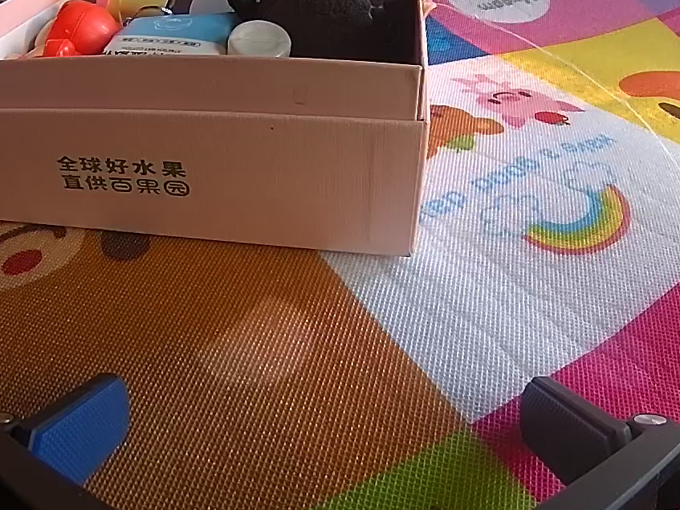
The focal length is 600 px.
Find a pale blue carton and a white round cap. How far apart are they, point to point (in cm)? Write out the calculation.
Pale blue carton: at (171, 35), depth ≈ 24.7 cm
White round cap: at (258, 39), depth ≈ 23.9 cm
Gap across the image ≈ 4.0 cm
Depth gap = 24.7 − 23.9 = 0.8 cm
Distance = √(gap across the image² + depth gap²) = √(4.0² + 0.8²) = 4.1 cm
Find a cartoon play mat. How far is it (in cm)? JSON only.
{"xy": [595, 146], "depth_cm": 25.9}
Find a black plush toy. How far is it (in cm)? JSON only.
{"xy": [338, 2], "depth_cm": 23.4}
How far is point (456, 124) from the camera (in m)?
0.28
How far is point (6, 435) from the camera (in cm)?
7.8
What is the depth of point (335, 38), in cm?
23.5
